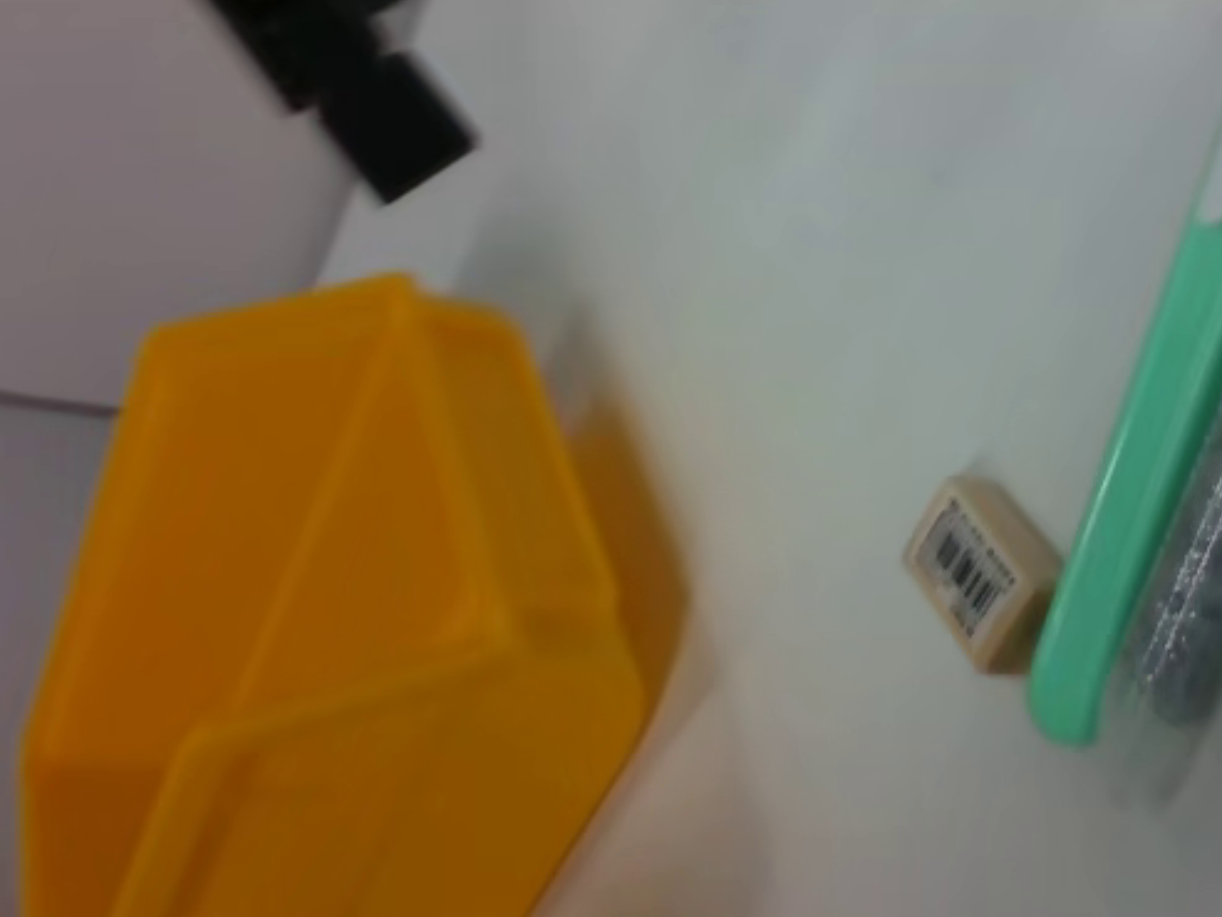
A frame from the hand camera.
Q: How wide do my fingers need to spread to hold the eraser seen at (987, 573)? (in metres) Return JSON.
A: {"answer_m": 0.033}
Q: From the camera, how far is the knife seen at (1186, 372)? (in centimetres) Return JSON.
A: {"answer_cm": 23.7}
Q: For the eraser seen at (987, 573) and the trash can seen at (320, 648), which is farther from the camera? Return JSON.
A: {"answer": "trash can"}
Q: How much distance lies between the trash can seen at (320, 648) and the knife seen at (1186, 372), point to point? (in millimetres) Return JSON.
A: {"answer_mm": 329}
